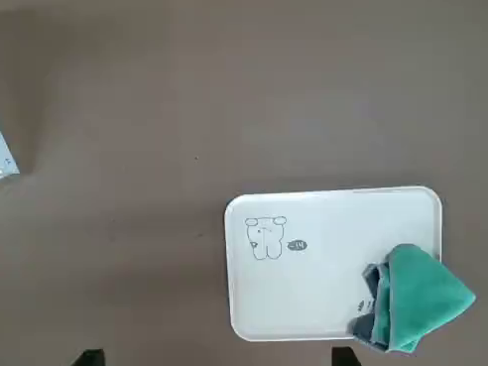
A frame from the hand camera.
the green cloth max extent - 0.163 m.
the green cloth grip opening - 0.113 m.
the green cloth depth estimate - 0.516 m.
